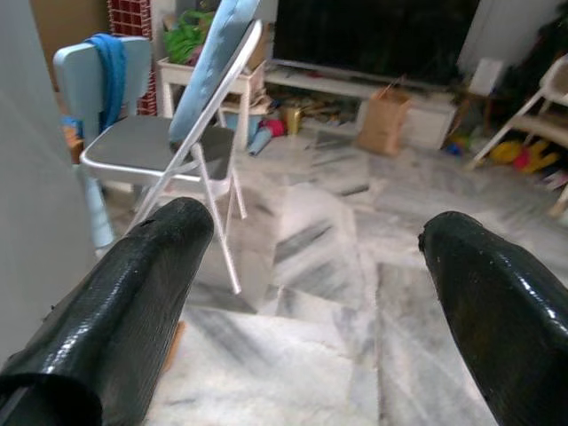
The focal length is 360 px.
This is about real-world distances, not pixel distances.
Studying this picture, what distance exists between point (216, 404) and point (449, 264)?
0.92 meters

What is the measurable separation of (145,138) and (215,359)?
2.123ft

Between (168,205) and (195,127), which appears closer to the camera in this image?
(168,205)

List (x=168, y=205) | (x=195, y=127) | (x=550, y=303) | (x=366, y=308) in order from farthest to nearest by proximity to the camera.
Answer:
(x=366, y=308) → (x=195, y=127) → (x=168, y=205) → (x=550, y=303)

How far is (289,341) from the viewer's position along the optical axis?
1024 mm

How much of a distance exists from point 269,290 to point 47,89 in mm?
823

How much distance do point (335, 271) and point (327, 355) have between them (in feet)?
1.13

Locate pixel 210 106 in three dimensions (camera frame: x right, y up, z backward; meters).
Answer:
(-0.163, 0.225, -0.801)

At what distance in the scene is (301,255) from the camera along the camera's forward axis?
1.33 meters

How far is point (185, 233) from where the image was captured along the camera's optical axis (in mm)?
87

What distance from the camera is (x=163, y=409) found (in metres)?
0.84

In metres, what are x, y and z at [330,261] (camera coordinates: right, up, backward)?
(0.170, -0.195, -1.320)

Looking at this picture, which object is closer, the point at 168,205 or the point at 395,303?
the point at 168,205

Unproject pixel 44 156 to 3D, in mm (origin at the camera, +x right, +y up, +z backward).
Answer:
(-389, 83, -585)

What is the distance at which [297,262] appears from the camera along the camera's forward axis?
1.29 meters

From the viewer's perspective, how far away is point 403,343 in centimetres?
106.2

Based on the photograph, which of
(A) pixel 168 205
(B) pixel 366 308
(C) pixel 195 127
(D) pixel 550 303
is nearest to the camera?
(D) pixel 550 303

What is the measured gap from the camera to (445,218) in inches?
3.81

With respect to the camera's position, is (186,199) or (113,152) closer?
(186,199)

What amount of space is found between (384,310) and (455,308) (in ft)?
3.77

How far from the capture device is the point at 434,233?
0.10 metres

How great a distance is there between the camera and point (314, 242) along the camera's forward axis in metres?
1.40

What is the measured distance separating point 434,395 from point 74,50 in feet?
4.19
